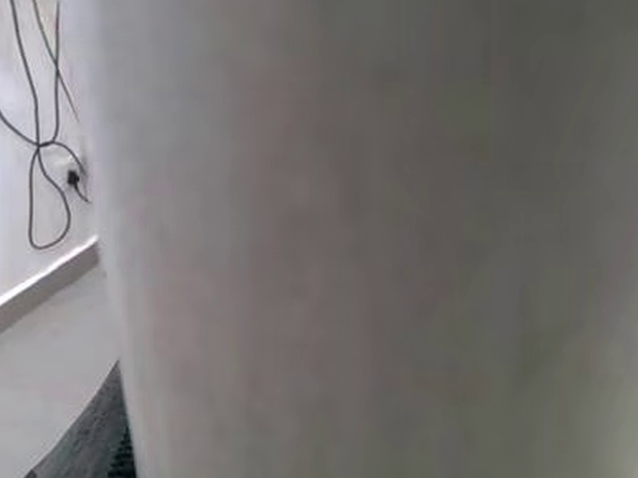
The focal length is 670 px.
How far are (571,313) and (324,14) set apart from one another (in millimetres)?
27

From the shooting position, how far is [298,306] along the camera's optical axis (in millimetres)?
48

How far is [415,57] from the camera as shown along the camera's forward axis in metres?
0.041

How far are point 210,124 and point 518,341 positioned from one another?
0.086 feet

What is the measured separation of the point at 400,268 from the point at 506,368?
1.1cm

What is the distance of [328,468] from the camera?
0.175ft

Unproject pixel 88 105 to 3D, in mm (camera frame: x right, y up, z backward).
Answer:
(-18, 10, -50)

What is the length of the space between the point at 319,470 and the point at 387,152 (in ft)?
0.087

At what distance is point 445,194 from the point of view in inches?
1.72

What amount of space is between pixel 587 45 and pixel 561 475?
33 mm

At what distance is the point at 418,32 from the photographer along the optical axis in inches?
1.57

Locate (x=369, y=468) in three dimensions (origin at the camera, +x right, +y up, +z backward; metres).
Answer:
(0.004, -0.018, -0.053)

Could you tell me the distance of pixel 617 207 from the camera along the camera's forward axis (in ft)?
0.147

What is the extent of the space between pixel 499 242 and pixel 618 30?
15mm

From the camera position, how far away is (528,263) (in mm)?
46

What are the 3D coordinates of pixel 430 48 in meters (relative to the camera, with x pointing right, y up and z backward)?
(0.007, 0.011, -0.040)

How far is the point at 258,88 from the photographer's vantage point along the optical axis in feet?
0.140

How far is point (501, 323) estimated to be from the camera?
0.047 meters
